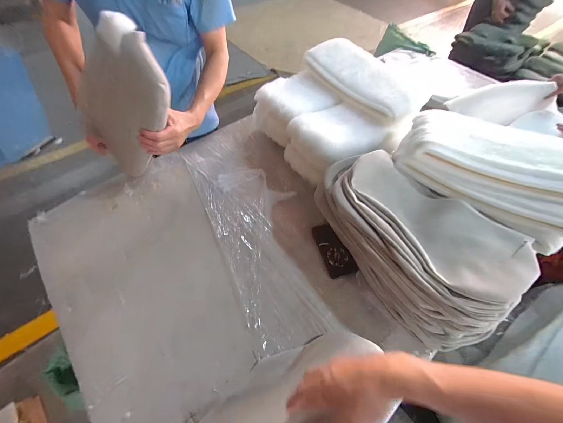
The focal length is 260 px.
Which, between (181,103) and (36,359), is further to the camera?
(36,359)

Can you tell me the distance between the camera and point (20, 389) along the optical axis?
1136 millimetres

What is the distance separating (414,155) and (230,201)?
0.556 m

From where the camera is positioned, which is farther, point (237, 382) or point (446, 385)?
point (237, 382)

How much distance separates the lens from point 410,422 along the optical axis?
111.1 centimetres

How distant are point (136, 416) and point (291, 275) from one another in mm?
438

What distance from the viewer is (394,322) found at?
2.064ft

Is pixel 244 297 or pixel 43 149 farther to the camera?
pixel 43 149

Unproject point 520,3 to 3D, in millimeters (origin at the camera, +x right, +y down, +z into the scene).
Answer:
(1759, -1529, 1884)

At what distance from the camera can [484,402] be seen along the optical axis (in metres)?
0.278

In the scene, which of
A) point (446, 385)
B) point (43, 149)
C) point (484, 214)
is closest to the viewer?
point (446, 385)

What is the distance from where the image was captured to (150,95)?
0.587 metres

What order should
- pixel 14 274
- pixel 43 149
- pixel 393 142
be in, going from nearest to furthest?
pixel 393 142, pixel 14 274, pixel 43 149

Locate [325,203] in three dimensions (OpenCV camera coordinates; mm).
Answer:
(119, -22, 698)

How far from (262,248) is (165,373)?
1.182 ft

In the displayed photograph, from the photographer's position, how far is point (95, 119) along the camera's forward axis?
74.7 cm

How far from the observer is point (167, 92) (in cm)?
58.4

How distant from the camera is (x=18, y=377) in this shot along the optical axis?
115.5cm

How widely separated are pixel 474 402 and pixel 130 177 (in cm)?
99.4

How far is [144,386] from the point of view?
54.9 cm

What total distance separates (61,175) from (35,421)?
1.525 m

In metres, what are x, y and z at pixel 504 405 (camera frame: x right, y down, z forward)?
(0.234, 0.203, 0.269)

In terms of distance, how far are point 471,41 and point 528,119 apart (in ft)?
4.165
